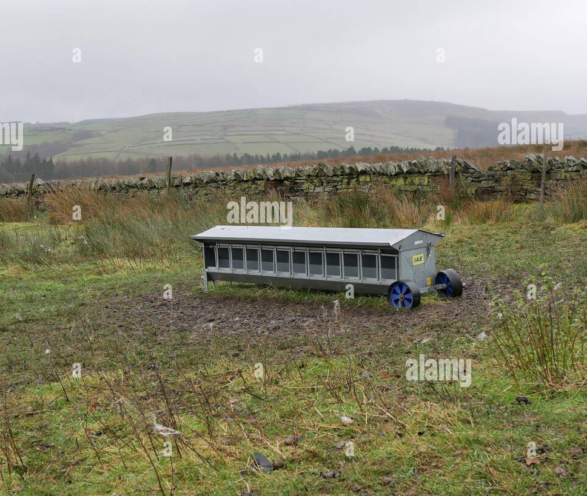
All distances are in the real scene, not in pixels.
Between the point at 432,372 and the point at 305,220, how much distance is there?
8.23 metres

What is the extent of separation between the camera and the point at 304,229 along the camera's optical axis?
26.6 feet

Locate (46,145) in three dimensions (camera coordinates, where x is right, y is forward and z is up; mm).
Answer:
(-19750, 50794, 8213)

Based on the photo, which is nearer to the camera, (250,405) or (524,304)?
(250,405)

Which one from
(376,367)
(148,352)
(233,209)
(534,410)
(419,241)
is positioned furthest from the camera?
(233,209)

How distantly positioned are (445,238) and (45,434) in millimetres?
8645

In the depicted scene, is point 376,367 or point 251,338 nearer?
point 376,367

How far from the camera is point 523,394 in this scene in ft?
13.6

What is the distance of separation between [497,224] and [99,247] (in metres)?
7.42

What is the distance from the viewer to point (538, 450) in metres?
3.40

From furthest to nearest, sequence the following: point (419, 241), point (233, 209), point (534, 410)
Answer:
point (233, 209) → point (419, 241) → point (534, 410)

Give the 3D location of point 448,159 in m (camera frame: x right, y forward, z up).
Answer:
(3.56, 15.09, 2.04)

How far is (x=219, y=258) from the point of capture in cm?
878

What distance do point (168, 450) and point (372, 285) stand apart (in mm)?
4068

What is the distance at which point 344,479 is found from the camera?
3264 mm

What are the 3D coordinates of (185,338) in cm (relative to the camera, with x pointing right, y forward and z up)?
(-104, 622, -88)

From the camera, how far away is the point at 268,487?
10.5 ft

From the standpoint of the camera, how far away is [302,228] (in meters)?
8.17

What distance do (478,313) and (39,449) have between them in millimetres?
4274

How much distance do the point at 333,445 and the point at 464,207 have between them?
1020 cm

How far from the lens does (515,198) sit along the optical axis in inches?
557

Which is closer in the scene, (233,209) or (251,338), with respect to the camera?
(251,338)

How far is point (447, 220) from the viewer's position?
1269 centimetres
